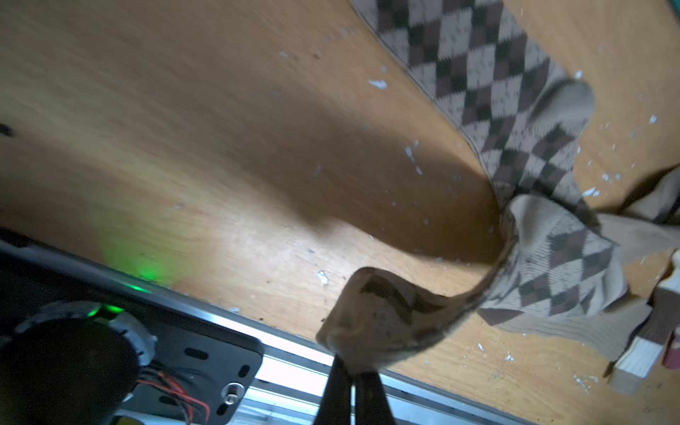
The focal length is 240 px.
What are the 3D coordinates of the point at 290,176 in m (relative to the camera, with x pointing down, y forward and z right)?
(-0.023, 0.160, -0.036)

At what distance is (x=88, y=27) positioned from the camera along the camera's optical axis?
11.9cm

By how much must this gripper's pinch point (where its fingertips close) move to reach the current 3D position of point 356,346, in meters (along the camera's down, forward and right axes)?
(0.000, 0.001, 0.004)

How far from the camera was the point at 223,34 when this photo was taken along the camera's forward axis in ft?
0.430

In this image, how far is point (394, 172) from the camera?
0.572 ft

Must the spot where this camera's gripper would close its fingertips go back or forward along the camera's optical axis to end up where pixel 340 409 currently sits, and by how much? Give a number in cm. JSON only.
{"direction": "back", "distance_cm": 3.0}

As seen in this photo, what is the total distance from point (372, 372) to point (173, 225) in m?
0.147

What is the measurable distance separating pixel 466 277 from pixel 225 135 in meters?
0.221

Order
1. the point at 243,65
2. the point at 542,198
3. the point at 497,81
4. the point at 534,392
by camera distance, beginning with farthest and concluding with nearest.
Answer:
1. the point at 534,392
2. the point at 542,198
3. the point at 497,81
4. the point at 243,65

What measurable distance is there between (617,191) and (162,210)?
38.5 centimetres

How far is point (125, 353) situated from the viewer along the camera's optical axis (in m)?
0.148

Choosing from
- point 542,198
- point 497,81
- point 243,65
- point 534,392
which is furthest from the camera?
point 534,392

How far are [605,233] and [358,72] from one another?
0.901ft

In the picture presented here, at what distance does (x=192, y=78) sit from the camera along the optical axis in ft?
0.439

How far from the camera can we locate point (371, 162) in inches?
6.64

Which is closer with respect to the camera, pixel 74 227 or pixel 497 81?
pixel 74 227

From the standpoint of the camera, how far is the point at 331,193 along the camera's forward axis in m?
0.169

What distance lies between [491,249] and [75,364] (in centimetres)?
29.4

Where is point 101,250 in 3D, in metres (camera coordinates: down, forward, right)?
(0.022, 0.148, -0.152)

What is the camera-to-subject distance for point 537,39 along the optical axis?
170mm

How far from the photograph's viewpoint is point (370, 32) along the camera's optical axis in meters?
0.146

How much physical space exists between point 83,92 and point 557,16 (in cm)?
30.1

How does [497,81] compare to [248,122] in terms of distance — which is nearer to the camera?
[248,122]

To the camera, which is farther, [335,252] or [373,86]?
[335,252]

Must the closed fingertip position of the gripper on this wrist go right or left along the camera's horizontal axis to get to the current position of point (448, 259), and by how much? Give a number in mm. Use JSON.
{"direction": "right", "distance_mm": 90}

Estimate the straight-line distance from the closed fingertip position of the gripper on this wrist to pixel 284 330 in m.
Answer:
0.115

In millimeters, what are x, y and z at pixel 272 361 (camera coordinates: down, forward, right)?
(114, 195, -60)
